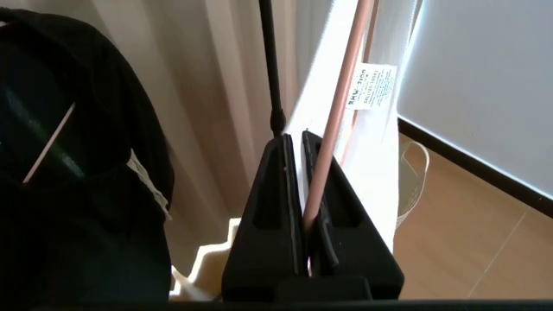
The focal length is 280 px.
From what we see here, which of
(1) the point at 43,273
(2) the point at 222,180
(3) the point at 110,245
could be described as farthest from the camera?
(2) the point at 222,180

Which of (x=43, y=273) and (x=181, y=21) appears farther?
(x=181, y=21)

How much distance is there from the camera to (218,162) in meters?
1.01

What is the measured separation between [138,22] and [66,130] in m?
0.30

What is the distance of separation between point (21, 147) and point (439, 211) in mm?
1492

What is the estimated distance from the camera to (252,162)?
113.4 centimetres

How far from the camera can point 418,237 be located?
1.24 meters

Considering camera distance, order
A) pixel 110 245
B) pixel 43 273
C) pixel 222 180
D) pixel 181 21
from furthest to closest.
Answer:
pixel 222 180 > pixel 181 21 > pixel 110 245 > pixel 43 273

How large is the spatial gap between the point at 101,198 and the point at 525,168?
1.55m

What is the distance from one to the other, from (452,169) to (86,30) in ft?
5.37

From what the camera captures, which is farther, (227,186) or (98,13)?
(227,186)

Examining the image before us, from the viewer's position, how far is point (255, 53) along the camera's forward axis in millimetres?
773

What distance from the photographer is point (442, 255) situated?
1176 millimetres

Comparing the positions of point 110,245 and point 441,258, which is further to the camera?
point 441,258

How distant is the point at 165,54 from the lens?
2.091 ft

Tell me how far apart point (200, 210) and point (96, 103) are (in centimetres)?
76.9

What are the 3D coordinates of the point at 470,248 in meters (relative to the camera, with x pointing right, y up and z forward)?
(0.843, -0.389, 1.185)

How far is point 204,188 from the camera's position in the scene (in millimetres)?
1034

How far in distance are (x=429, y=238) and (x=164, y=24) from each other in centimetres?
129.6

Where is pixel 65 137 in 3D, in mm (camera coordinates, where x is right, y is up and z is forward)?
(-275, 26, 365)

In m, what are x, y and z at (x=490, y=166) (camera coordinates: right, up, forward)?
(1.027, -0.040, 1.311)

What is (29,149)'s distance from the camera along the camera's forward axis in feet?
1.07

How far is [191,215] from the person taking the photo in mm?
1058
